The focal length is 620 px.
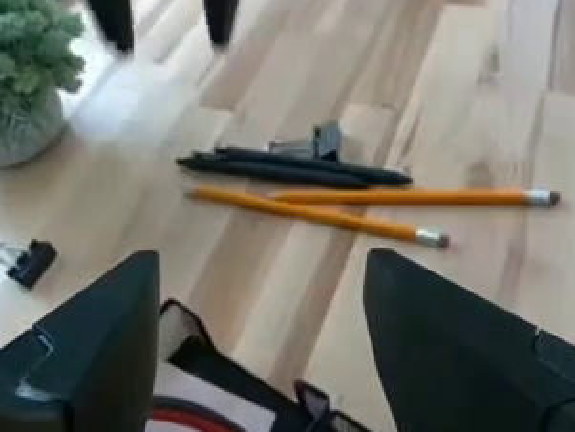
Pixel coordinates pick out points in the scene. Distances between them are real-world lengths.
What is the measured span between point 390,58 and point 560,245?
21.1 centimetres

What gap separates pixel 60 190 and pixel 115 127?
0.075 meters

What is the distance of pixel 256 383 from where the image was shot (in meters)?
0.350

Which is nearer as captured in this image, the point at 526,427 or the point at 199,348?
the point at 526,427

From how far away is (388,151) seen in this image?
45.4 cm

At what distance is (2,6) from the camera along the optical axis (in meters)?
0.418

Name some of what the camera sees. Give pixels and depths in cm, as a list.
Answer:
- small black binder clip [25,264]: 41.3 cm

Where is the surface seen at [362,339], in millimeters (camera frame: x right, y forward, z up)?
(41, 365, -70)

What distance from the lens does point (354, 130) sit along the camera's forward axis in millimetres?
470

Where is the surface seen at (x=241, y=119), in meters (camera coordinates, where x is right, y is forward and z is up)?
(-0.038, 0.494, 0.078)

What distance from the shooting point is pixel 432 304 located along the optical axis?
0.279 ft

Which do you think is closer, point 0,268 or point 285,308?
point 285,308

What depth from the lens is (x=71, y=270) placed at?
419mm

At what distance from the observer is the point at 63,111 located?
1.739ft

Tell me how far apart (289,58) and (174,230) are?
19.8 cm

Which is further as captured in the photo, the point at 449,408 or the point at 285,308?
the point at 285,308

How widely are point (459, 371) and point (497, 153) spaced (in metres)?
0.389

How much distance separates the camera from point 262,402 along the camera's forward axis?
1.106 ft
